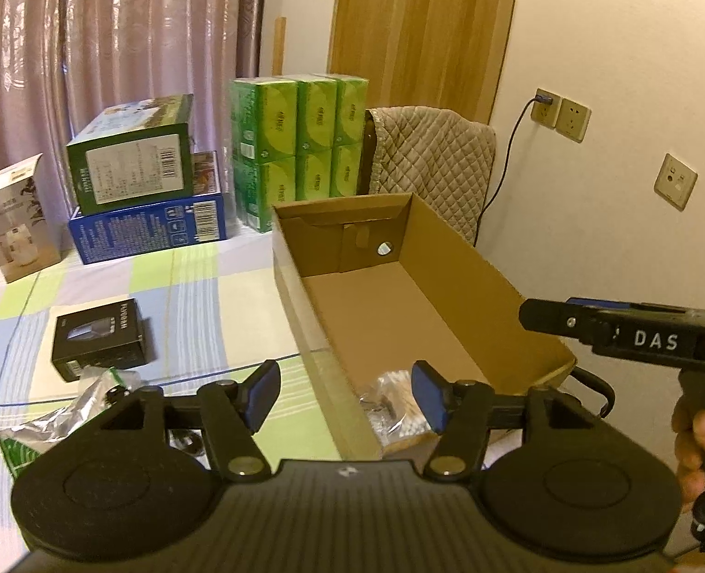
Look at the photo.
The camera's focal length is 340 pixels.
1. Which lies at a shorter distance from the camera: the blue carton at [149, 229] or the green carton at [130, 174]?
green carton
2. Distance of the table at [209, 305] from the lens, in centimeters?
45.4
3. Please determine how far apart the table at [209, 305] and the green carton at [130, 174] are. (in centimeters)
24.1
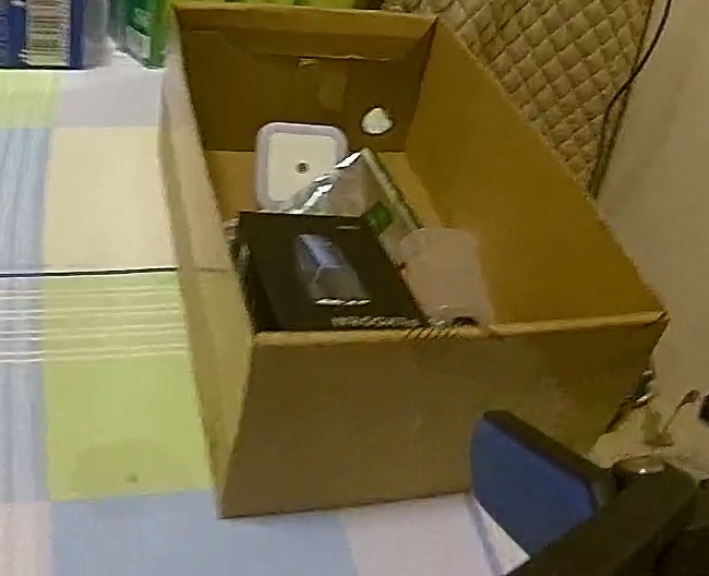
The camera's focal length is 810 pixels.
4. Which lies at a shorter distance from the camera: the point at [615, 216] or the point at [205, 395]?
point at [205, 395]
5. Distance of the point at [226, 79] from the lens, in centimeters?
59.4
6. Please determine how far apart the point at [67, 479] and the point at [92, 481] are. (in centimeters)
1.3
